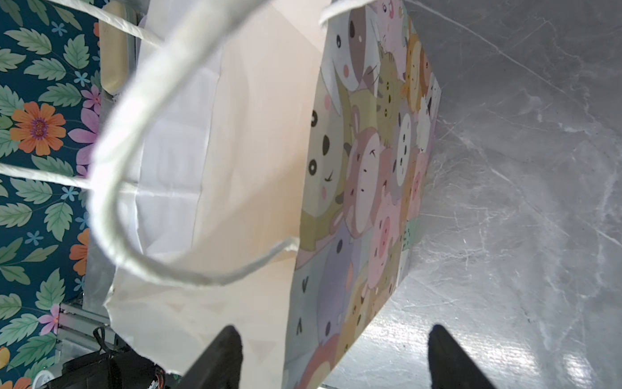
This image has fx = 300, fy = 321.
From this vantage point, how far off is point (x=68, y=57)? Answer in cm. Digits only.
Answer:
70.1
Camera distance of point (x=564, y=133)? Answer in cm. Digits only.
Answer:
27.6
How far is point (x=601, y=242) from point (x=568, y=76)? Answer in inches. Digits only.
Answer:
6.0
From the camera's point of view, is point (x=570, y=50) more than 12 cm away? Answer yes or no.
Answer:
Yes.
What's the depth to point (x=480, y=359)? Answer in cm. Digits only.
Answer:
31.2
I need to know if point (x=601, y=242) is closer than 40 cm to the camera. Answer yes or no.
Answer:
Yes.
